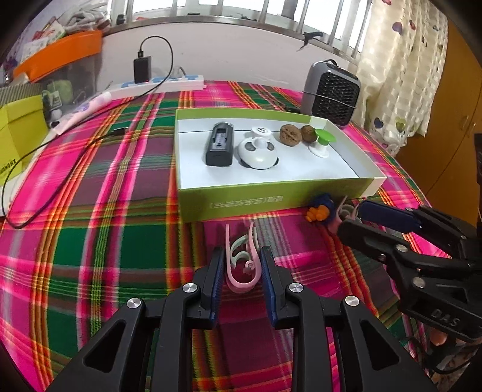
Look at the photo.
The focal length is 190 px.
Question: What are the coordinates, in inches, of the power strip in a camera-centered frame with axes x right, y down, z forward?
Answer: -6.9, -10.9, 12.9

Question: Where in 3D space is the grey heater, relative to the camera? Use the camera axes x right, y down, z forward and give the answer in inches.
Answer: 6.6, -8.3, 10.4

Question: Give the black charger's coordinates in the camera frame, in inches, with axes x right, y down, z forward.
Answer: -0.8, -2.2, 7.0

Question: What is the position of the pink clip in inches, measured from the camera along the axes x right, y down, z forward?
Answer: 0.0, 2.0, 4.6

